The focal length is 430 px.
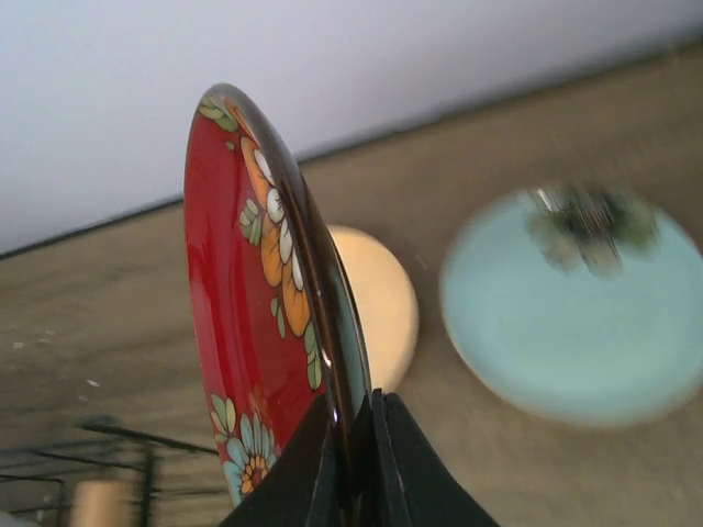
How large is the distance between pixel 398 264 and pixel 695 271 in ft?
0.75

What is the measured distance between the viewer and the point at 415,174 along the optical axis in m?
0.47

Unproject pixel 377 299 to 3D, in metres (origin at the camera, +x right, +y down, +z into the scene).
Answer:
(0.027, 0.034, 0.412)

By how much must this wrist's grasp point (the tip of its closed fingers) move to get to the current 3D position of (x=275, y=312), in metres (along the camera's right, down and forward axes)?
(-0.027, -0.018, 0.053)

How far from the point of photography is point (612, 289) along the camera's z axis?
0.34 meters

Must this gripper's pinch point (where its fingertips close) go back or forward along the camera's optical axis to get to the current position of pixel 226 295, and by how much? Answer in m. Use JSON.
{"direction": "forward", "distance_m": 0.081}

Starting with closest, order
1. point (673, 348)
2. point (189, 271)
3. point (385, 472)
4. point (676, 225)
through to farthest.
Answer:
point (385, 472) → point (189, 271) → point (673, 348) → point (676, 225)

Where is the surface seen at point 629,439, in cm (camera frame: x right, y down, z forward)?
(19.9, 12.5, 30.1)

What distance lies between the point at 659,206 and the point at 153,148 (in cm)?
56.7

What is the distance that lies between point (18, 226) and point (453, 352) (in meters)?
0.72

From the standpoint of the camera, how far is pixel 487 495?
12.56 inches

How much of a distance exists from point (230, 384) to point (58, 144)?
1.711 ft

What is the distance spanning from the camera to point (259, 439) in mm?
169

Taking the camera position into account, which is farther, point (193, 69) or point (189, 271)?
point (193, 69)

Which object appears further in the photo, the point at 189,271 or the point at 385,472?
the point at 189,271

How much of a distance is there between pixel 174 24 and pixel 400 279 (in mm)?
332

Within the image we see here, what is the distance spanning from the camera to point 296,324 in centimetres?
13.6

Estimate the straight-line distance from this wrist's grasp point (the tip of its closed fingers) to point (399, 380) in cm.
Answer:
29.0

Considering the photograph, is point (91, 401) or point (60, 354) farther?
point (60, 354)

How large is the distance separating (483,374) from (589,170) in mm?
217

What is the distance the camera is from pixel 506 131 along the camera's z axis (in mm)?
447

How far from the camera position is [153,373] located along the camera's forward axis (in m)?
0.49

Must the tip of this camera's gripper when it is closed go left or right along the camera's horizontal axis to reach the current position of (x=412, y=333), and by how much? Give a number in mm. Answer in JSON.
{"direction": "right", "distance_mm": 53}

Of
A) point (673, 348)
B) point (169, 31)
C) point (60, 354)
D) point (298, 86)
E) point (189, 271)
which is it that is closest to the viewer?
point (189, 271)

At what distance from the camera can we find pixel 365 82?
19.25 inches

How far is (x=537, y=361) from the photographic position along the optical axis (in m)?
0.34

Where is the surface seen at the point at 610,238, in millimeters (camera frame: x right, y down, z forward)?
(217, -21, 353)
